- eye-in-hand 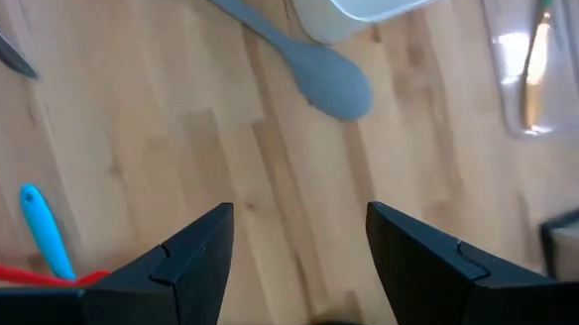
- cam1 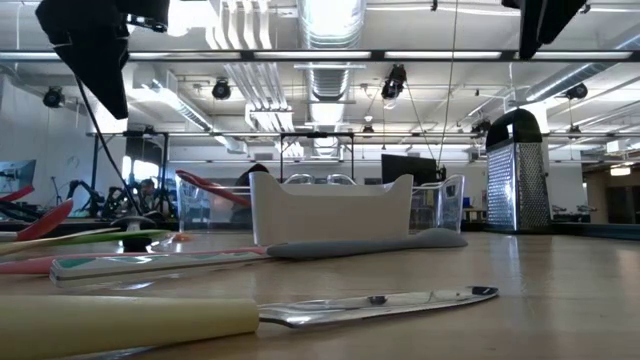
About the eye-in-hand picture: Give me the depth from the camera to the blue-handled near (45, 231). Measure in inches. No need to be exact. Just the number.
10
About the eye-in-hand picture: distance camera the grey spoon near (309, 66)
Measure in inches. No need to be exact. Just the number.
12
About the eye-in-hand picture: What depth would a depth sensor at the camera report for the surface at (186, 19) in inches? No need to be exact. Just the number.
11
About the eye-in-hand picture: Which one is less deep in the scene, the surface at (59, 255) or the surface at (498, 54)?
surface at (59, 255)
